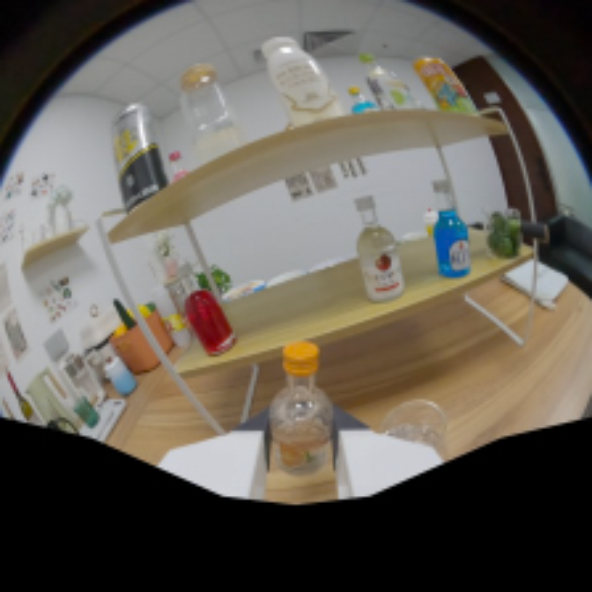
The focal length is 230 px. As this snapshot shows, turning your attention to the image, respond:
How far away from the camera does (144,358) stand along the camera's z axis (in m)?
0.590

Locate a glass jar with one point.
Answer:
(207, 117)

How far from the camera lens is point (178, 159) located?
0.266 m

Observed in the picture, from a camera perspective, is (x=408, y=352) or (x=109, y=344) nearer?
(x=408, y=352)

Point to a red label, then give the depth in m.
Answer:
(379, 257), 0.192 m

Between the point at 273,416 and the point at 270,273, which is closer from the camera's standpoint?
the point at 273,416

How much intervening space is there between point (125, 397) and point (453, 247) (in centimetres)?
81.0

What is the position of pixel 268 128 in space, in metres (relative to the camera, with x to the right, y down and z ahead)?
(-0.244, -1.488, 1.610)

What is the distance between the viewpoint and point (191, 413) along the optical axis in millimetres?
383

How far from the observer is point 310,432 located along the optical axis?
103 millimetres

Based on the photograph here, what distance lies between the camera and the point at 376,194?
71.75 inches

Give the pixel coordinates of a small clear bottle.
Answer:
[302,421]

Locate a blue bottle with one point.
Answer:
(453, 241)

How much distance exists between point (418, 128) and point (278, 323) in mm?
264

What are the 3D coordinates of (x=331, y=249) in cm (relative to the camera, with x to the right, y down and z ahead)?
(31.8, -42.9, 202.3)

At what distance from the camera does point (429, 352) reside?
0.326 metres

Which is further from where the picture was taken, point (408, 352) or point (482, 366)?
point (408, 352)

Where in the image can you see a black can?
(136, 157)

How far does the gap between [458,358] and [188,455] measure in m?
0.370

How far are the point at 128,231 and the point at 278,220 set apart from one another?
1849mm

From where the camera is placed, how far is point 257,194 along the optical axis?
6.036 feet

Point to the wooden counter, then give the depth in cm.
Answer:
(397, 363), 33.8 cm

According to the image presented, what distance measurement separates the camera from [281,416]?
0.106 metres
